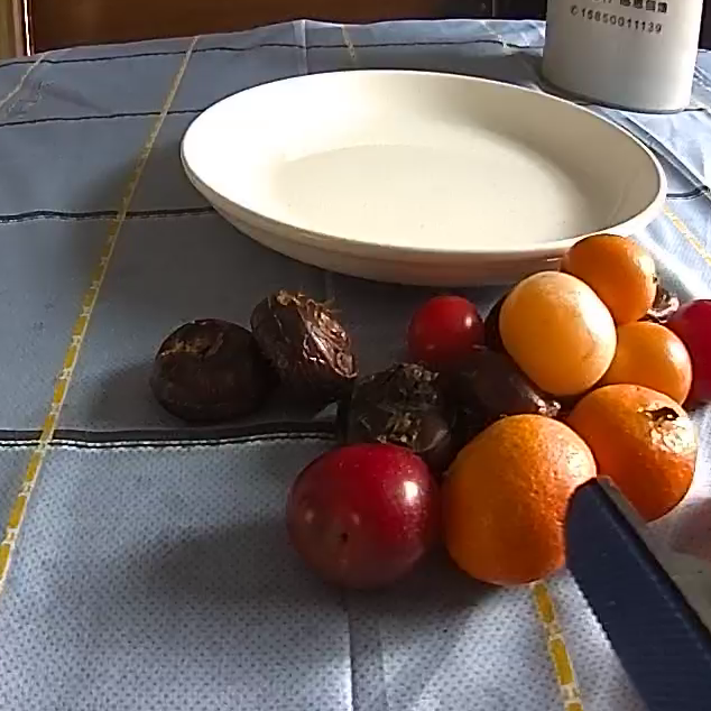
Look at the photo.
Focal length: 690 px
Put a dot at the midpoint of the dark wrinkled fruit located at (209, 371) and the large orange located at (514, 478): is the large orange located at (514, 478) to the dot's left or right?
right
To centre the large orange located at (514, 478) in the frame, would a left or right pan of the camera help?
right
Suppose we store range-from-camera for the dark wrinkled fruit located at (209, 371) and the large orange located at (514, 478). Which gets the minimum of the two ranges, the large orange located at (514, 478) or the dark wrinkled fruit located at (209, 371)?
the large orange
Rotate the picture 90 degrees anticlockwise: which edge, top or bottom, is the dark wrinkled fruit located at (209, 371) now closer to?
bottom
